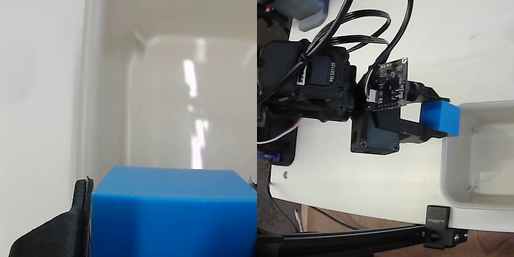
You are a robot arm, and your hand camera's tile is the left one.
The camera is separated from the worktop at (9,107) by 10.3 in.
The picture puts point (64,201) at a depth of 9.8 in.
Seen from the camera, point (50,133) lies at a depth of 10.2 in.
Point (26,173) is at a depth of 10.0 in.
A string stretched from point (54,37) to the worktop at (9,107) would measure 2.5 in.
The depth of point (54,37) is 10.6 in.
